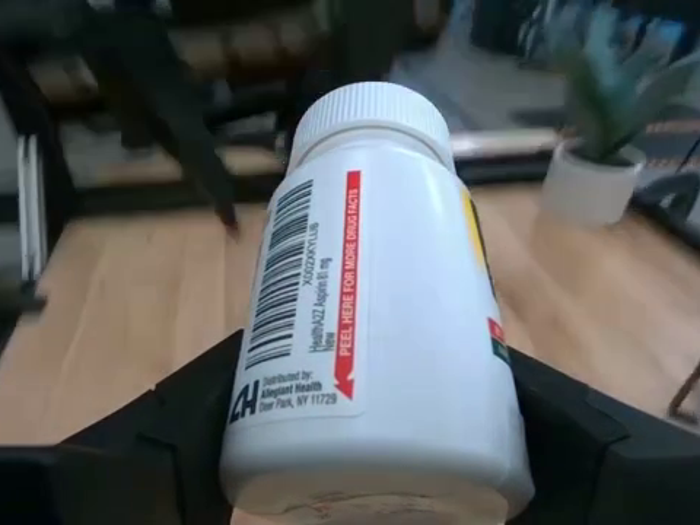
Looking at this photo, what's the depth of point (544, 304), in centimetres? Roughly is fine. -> Looks like 48 centimetres.
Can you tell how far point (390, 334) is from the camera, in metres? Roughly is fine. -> The depth is 0.07 metres.
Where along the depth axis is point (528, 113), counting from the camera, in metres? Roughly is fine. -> Looks like 3.31 metres.
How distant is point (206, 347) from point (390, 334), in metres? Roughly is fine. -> About 0.37 metres.
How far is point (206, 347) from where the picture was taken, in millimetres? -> The camera is 412 millimetres from point (206, 347).
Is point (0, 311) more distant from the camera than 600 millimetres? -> Nope
